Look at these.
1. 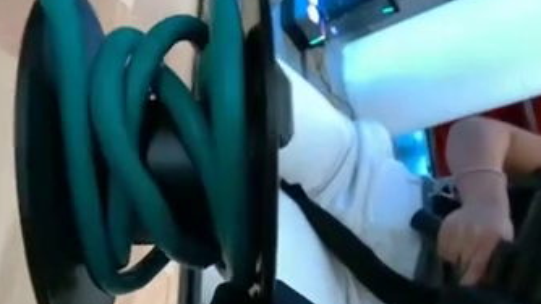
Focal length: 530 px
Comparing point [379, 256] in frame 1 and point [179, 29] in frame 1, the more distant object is point [379, 256] in frame 1.
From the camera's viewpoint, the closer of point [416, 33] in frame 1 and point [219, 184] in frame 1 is point [219, 184] in frame 1.
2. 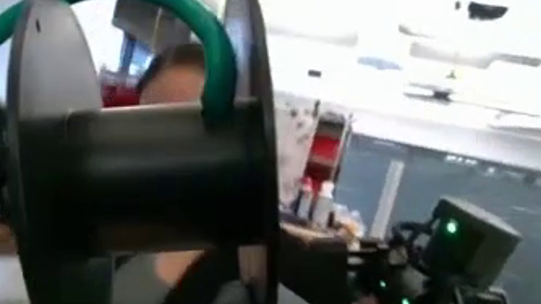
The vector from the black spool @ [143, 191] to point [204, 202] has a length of 0.5 inches.
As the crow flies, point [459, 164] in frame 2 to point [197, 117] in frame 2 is 172.5 inches.
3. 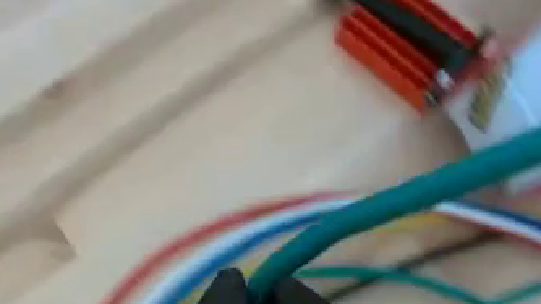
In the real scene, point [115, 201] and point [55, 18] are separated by 4.5 inches, point to point.
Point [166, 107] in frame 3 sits 11.1 inches from the camera.
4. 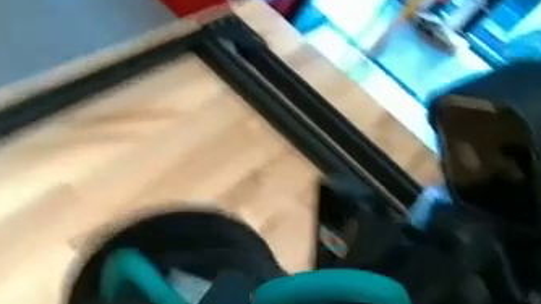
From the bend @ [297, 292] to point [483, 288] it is 3.4 inches.
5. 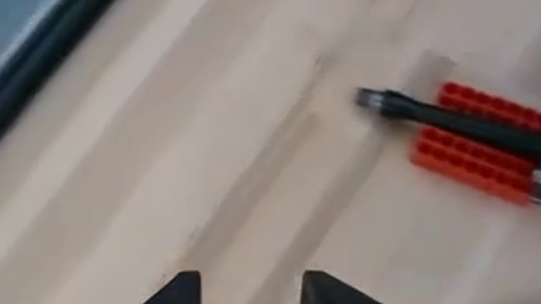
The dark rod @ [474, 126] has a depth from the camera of 11.0 inches.
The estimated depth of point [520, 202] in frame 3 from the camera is 11.1 inches.
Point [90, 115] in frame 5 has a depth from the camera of 12.5 inches.
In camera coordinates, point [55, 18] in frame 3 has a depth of 11.5 inches.
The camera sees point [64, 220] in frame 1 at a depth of 3.6 inches.
